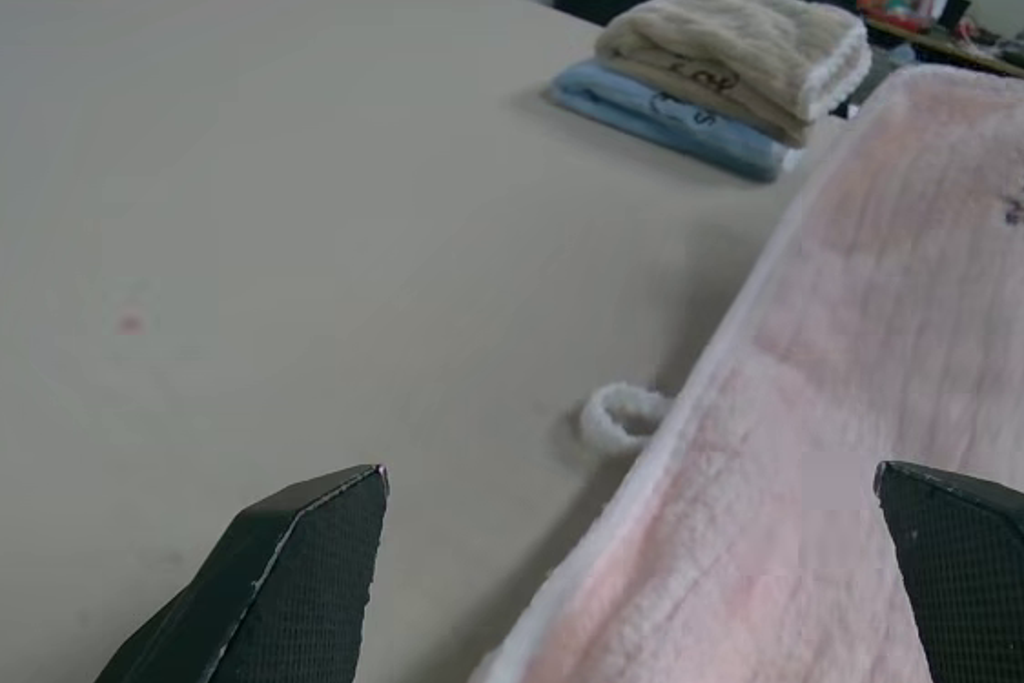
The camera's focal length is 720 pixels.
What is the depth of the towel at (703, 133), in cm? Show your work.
True span ≈ 16.6 cm
Edge pixels: (559, 76), (788, 167)
Span in the image = √((788 - 559)² + (167 - 76)²) = 246 px
Depth = focal length · true span / span in the image = 720 · 16.6 / 246 = 48.6 cm
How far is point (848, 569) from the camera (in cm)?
18.7
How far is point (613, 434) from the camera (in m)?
0.22
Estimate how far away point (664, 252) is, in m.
0.35
